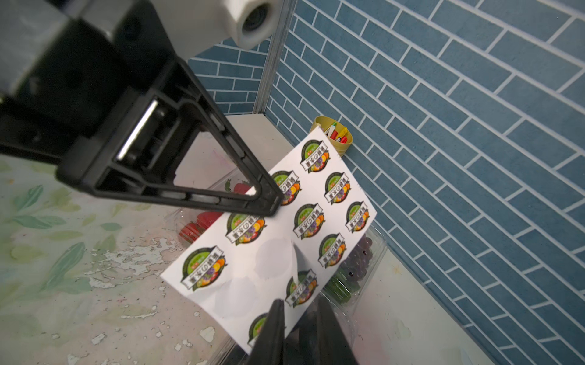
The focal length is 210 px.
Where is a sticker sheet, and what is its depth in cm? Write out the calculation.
Position in the image: (257, 260)
Endpoints: (212, 316), (354, 179)
Apparent size = sqrt((354 - 212)^2 + (316 - 179)^2) = 197 px
Real size ≈ 11.9 cm
Depth = focal length * real size / apparent size = 210 * 11.9 / 197 = 12.7 cm
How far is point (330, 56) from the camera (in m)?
0.578
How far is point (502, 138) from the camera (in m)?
0.395
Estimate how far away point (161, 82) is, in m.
0.094
